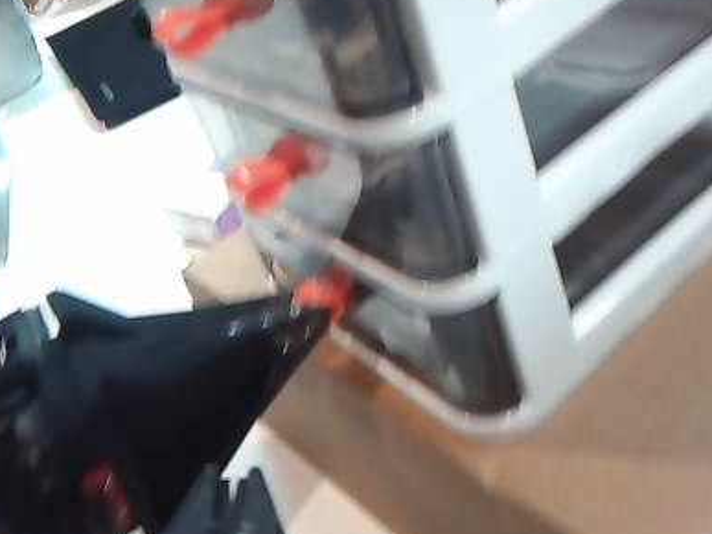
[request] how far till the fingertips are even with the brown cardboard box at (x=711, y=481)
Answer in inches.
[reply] Approximately 3.0 inches.
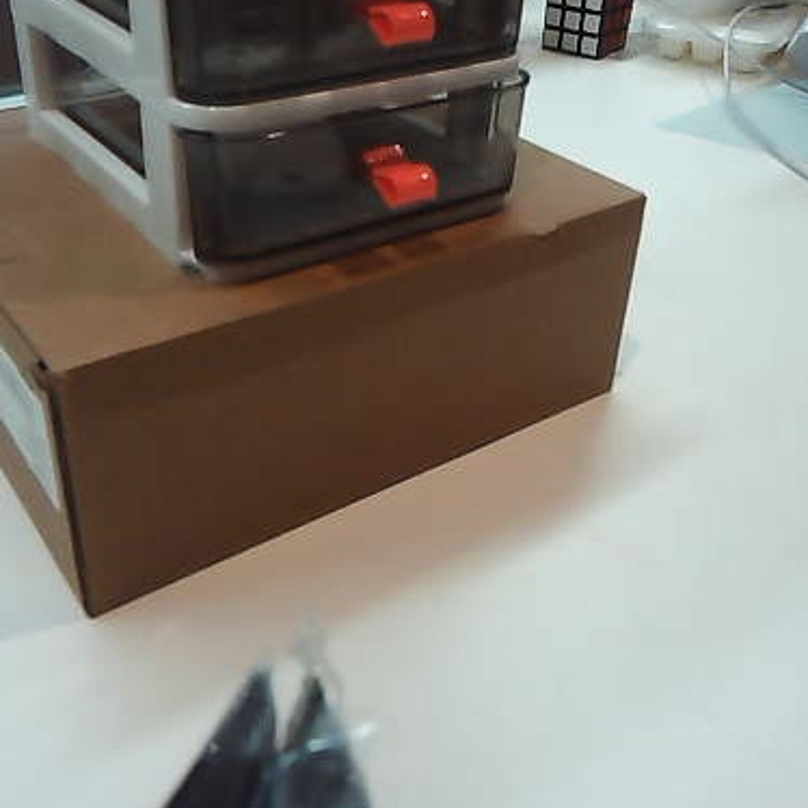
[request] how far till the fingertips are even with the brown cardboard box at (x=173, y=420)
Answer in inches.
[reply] Approximately 6.8 inches.
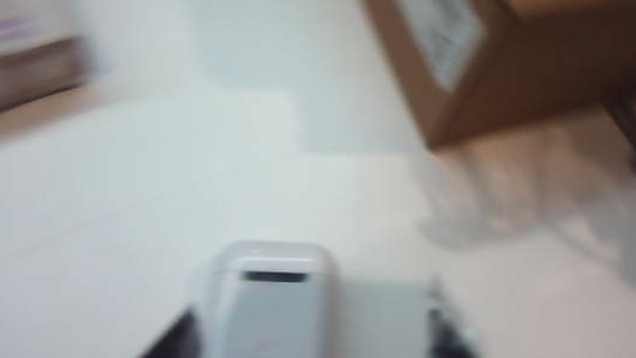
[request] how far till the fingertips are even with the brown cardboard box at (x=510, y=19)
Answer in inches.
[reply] Approximately 4.4 inches.
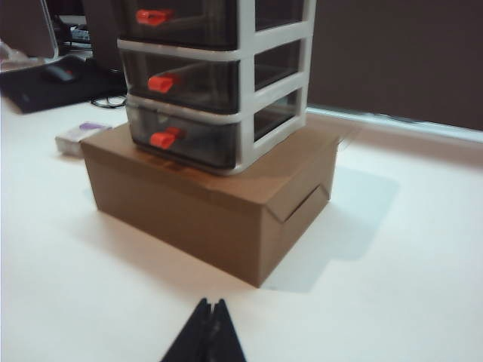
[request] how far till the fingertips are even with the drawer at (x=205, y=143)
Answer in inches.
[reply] Approximately 8.1 inches.
